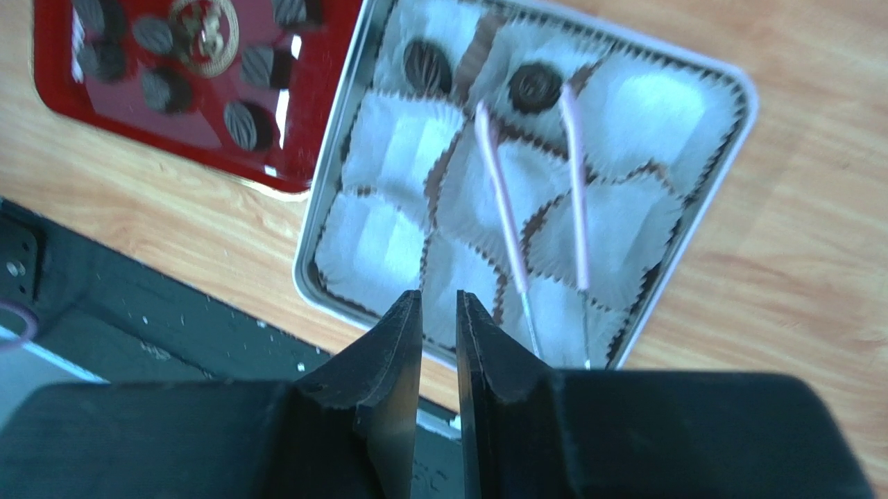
Measured against the tray at (590, 28) and the round chocolate at (100, 54), the gripper tips sit closer to the tray.
